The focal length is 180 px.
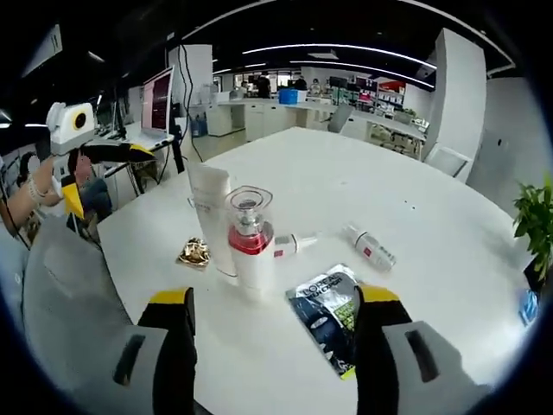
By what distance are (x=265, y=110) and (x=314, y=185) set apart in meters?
2.519

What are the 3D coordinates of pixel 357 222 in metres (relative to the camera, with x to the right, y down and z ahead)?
(0.179, 0.033, 0.366)

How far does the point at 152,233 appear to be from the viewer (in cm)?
33.2

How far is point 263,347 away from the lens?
0.586 feet

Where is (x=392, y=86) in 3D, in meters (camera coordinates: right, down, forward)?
(3.831, -3.908, 3.997)

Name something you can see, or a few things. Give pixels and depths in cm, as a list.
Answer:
- upright tube (211,216): 17.7 cm
- small bottle (369,247): 28.0 cm

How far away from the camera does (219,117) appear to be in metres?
3.188

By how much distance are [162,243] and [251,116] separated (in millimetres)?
2926

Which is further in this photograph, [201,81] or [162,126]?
[201,81]

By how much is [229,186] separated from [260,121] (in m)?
2.906

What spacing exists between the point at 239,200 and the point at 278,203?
0.271 metres

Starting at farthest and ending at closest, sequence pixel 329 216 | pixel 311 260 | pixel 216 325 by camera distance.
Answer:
pixel 329 216
pixel 311 260
pixel 216 325

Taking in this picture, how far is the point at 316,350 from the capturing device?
0.172 m

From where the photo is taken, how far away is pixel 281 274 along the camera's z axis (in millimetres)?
271

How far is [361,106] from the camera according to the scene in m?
3.863

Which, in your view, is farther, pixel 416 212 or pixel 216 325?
pixel 416 212

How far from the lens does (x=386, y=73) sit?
3.847m

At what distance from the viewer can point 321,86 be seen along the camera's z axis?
4297 millimetres
